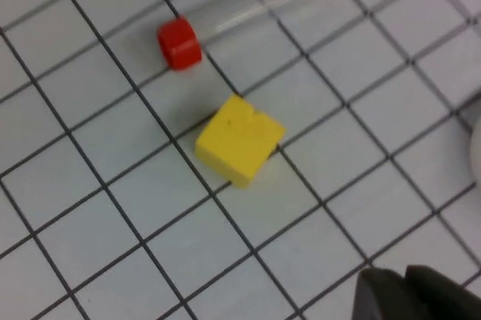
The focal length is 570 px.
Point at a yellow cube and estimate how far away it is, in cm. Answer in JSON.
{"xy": [240, 137], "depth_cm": 30.1}
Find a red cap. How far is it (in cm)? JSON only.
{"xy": [177, 38], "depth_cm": 33.0}
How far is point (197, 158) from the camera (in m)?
0.33
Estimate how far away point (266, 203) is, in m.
0.33
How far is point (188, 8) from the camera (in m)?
0.36
